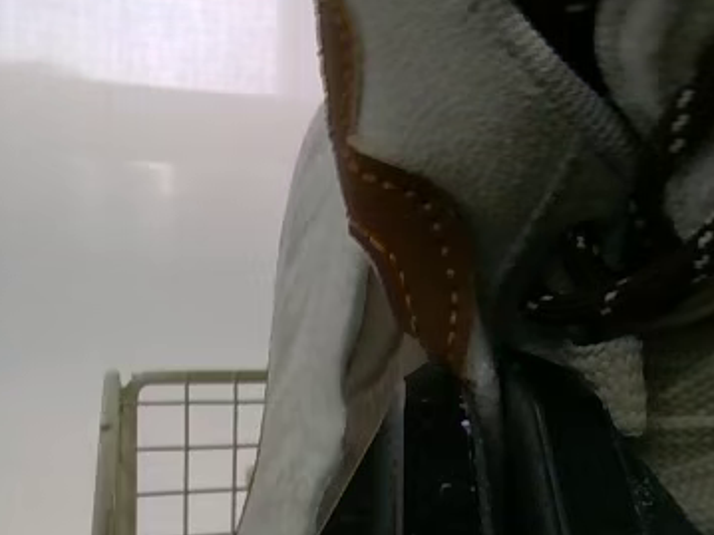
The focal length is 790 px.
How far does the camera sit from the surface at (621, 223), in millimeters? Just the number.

80

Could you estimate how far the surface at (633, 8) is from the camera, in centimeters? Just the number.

6.8

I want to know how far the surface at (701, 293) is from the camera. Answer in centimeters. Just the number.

7.9

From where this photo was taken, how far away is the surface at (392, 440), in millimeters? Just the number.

74

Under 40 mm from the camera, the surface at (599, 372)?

no

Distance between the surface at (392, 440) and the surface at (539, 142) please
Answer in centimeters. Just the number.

3.1

